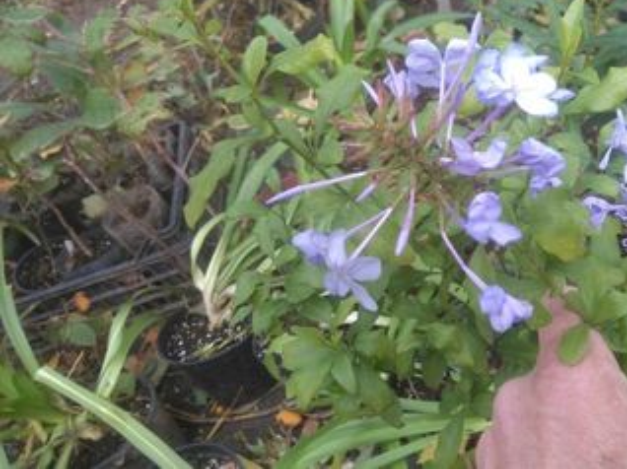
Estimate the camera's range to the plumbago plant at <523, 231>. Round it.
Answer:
That's 0.7 m.
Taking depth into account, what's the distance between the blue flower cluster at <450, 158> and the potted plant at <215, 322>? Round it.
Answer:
I get 0.6 m.
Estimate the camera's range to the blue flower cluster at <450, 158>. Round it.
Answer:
I'd estimate 0.7 m.
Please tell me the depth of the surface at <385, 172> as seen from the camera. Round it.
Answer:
That's 0.7 m.
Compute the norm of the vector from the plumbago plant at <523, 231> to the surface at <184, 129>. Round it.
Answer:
~0.8 m
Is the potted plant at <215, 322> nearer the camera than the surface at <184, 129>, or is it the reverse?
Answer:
Going with the potted plant at <215, 322>.
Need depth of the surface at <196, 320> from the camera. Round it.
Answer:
Approximately 1.3 m.
